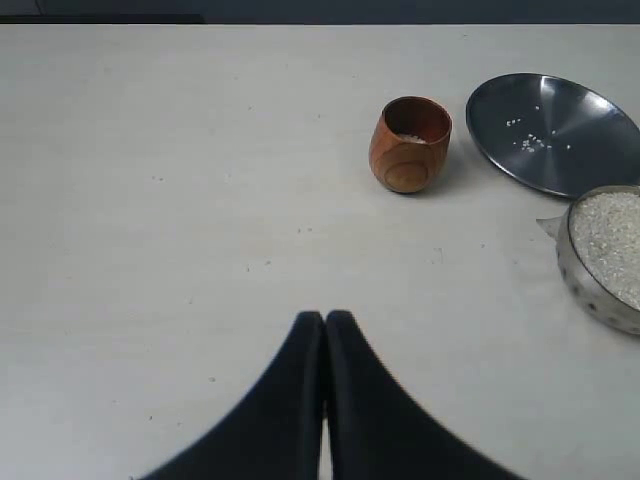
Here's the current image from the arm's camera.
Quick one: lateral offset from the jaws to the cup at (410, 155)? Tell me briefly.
Something like 8.2 cm right.

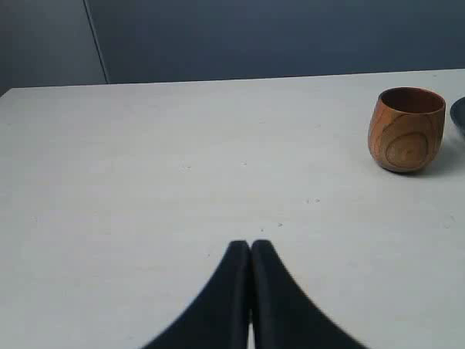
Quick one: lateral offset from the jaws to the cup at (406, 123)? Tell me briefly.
Something like 16.0 cm right.

